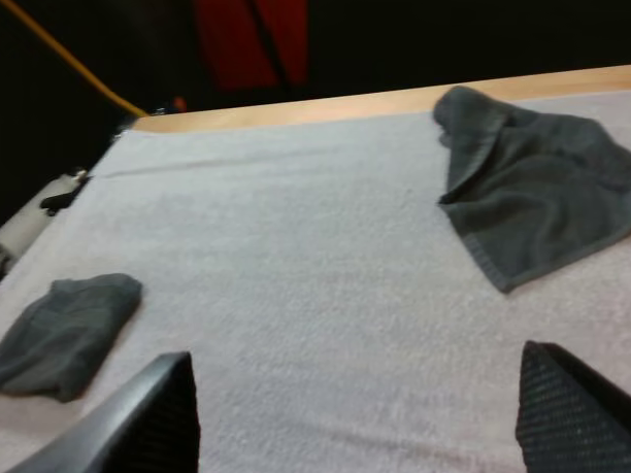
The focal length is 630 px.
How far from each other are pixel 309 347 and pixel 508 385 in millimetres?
185

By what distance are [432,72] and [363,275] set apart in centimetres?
68.6

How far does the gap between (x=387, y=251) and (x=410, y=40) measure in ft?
2.17

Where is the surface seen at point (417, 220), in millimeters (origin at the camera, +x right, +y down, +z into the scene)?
(106, -17, 652)

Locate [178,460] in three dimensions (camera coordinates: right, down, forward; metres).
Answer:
(-0.022, 0.036, 0.102)

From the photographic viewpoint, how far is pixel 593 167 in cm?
59.6

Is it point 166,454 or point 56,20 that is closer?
point 166,454

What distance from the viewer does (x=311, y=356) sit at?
0.58 meters

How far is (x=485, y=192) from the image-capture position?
638mm

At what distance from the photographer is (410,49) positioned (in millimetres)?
1184

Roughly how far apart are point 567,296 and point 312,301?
0.24m

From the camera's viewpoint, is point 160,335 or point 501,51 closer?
point 160,335

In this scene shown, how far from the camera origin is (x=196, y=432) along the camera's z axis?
0.11 metres

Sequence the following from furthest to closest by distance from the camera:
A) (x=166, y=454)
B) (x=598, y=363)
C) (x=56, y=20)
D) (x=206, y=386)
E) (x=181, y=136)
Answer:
1. (x=56, y=20)
2. (x=181, y=136)
3. (x=206, y=386)
4. (x=598, y=363)
5. (x=166, y=454)

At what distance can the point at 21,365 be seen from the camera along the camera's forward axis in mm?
660

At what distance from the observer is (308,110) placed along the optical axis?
878 millimetres

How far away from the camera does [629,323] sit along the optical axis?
48.7 cm

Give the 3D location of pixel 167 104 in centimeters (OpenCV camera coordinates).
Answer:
(-34.6, -30.9, 148.9)

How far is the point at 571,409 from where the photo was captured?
95 millimetres

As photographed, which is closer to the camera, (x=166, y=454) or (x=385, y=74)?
(x=166, y=454)

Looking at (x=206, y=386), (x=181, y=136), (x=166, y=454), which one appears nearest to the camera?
(x=166, y=454)

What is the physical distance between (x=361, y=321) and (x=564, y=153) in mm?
261

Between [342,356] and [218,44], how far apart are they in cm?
109.0
